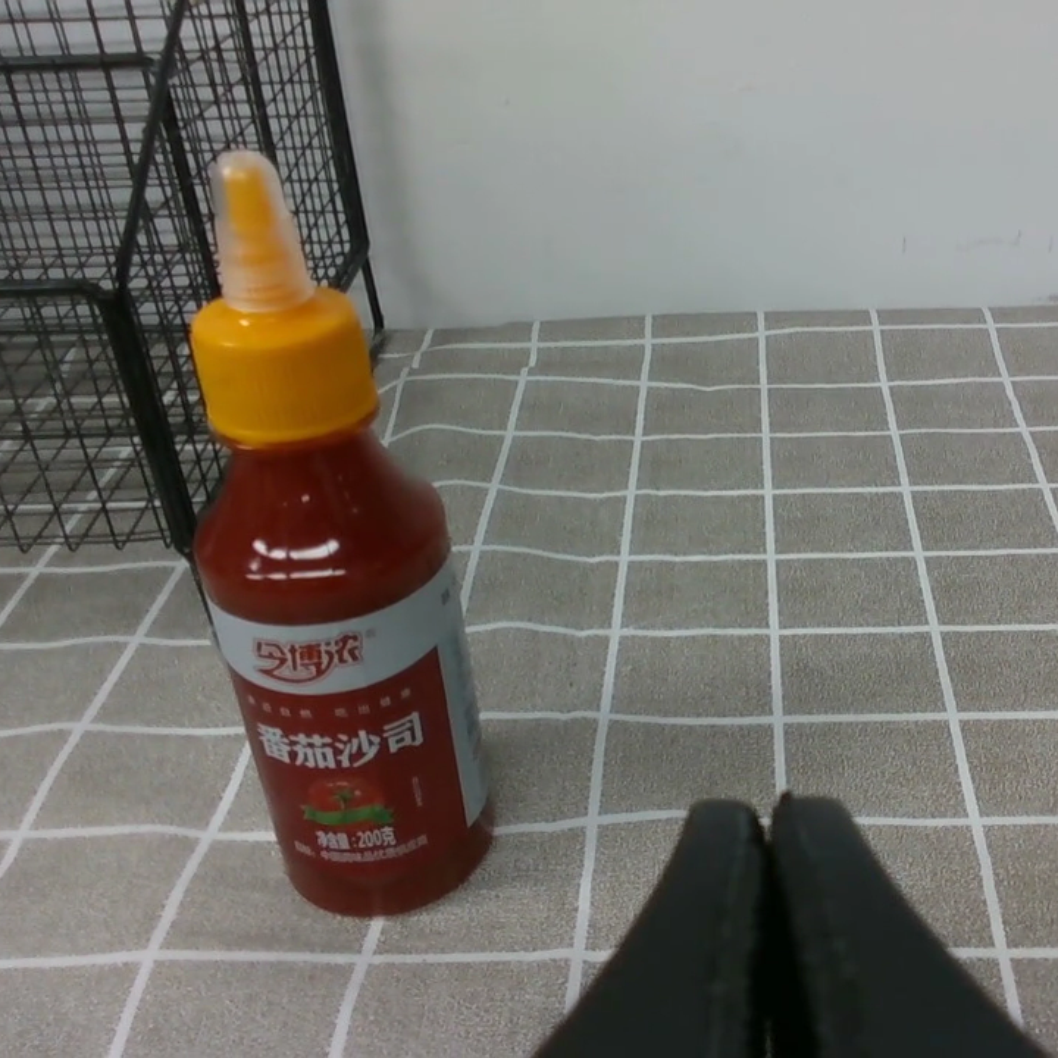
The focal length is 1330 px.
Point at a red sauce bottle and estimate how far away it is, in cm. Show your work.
Pixel: (325, 575)
Opposite edges: (195, 562), (439, 501)
Size in pixels = √((439 − 195)² + (562 − 501)²) = 252 px
True size ≈ 5.1 cm
Distance from the camera = focal length × true size / size in pixels = 1330 × 5.1 / 252 = 26.9 cm
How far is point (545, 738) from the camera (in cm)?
37.4
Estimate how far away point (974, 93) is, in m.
0.538
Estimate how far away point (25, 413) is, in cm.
52.7
